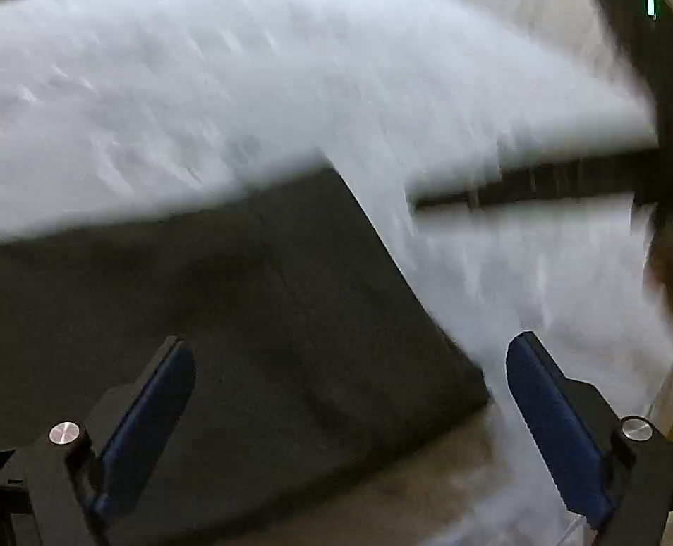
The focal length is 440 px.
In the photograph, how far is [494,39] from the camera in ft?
2.560

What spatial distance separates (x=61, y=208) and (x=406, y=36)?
0.621 m

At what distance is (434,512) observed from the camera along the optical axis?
0.580ft

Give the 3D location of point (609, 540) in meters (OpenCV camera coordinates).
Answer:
(0.038, 0.041, 0.046)

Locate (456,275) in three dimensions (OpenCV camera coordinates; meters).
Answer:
(0.079, 0.003, 0.281)

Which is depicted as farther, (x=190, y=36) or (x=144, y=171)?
(x=190, y=36)

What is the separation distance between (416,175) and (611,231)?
0.196 m

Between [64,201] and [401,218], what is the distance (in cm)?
24.7

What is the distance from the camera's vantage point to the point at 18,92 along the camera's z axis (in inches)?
13.97

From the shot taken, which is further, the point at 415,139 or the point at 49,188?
the point at 415,139

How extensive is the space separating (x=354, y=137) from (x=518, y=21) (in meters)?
1.649

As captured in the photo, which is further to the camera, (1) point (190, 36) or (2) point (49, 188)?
(1) point (190, 36)

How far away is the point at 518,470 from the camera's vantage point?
19.2cm

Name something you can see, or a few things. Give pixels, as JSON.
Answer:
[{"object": "dark grey pants", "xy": [153, 315]}]

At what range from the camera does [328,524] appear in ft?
0.552

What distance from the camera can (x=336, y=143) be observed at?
0.369 metres

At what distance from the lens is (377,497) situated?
17.9 cm

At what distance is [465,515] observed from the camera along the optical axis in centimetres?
17.6
